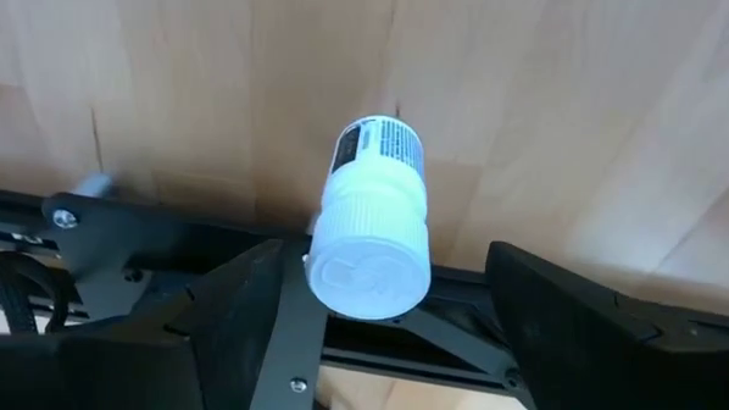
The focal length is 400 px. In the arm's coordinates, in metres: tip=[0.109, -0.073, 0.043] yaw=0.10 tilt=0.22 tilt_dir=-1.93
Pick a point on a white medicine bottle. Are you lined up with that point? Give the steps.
White medicine bottle: pixel (372, 219)
Where the gripper would land: (386, 262)
Gap right in the picture ≈ -0.003 m
Gap up in the picture ≈ 0.019 m
Picture right, in the arm's axes = (cos(yaw), sin(yaw)) = (cos(0.10), sin(0.10)) = (0.995, 0.100)
Picture up, in the arm's axes = (-sin(yaw), cos(yaw)) = (-0.100, 0.995)
Move = gap right × picture right + gap up × picture up = -0.003 × (0.995, 0.100) + 0.019 × (-0.100, 0.995) = (-0.005, 0.019) m
Target = tip + move = (0.109, -0.073) + (-0.005, 0.019) = (0.104, -0.054) m
Distance to move = √((-0.005)² + 0.019²) = 0.01965 m
Lined up (within 0.02 m)? 0.01965 < 0.02, so yes
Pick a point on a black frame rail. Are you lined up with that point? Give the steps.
Black frame rail: pixel (139, 234)
Where the gripper would land: (386, 262)
Gap right in the picture ≈ -0.091 m
Gap up in the picture ≈ -0.015 m (measured in the arm's xy plane; from this camera angle, the point appears above the landing spot)
Picture right, in the arm's axes = (cos(yaw), sin(yaw)) = (cos(0.10), sin(0.10)) = (0.995, 0.100)
Picture up, in the arm's axes = (-sin(yaw), cos(yaw)) = (-0.100, 0.995)
Move = gap right × picture right + gap up × picture up = -0.091 × (0.995, 0.100) + (-0.015) × (-0.100, 0.995) = (-0.089, -0.024) m
Target = tip + move = (0.109, -0.073) + (-0.089, -0.024) = (0.020, -0.097) m
Distance to move = √((-0.089)² + (-0.024)²) = 0.092 m
Lined up (within 0.02 m)? 0.092 ≥ 0.02, so no
